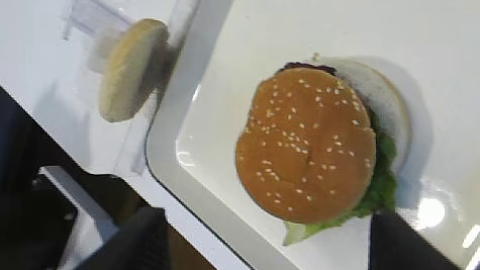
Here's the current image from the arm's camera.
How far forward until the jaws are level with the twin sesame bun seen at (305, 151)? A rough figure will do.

14 cm

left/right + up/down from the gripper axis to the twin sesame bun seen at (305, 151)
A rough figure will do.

2 cm right / 4 cm down

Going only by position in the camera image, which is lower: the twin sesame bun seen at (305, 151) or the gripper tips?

the gripper tips

